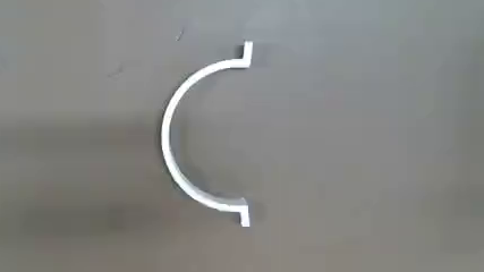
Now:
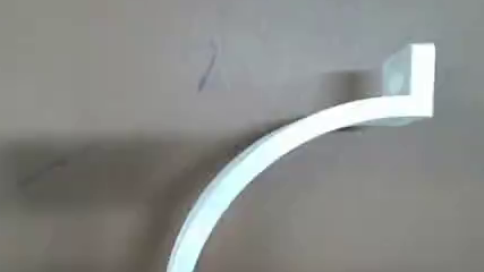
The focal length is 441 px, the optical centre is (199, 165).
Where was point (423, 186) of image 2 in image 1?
[271, 86]
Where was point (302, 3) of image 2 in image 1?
[220, 6]
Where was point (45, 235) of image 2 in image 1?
[111, 102]
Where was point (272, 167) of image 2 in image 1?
[206, 75]
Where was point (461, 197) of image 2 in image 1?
[288, 91]
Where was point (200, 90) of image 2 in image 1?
[177, 41]
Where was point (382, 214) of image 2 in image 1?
[253, 97]
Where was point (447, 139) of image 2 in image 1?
[281, 66]
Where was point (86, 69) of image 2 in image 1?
[130, 31]
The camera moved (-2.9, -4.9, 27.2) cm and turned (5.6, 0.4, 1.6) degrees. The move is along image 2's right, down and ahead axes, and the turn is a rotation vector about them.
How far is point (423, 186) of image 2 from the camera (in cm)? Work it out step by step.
Match in image 1: (271, 86)
Lens distortion: small
Without the rotation = (271, 86) rotated by (-5.6, -0.4, -1.6) degrees = (265, 128)
Disparity in x = 265 - 423 = -158 px
Pixels from centre = 265 - 199 = 66 px
Depth = (focal length * move right - pixels from centre * move ahead) / disparity = (441 * (-2.9) - 66 * 27.2) / (-158) = (-1278.9 - 1795.2) / (-158) = -3074.1 / (-158) = 19.5 cm
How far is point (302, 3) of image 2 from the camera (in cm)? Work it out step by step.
Match in image 1: (220, 6)
Lens distortion: small
Without the rotation = (220, 6) rotated by (-5.6, -0.4, -1.6) degrees = (213, 53)
Disparity in x = 213 - 302 = -89 px
Pixels from centre = 213 - 199 = 14 px
Depth = (focal length * move right - pixels from centre * move ahead) / disparity = (441 * (-2.9) - 14 * 27.2) / (-89) = (-1278.9 - 380.8) / (-89) = -1659.7 / (-89) = 18.6 cm
